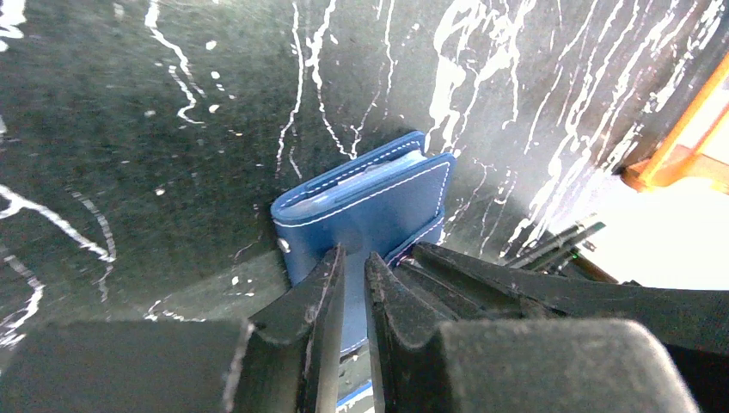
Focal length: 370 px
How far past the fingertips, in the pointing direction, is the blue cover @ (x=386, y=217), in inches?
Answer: 0.5in along the approach axis.
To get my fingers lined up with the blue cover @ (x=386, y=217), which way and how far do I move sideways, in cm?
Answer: 1.4cm right, more or less.
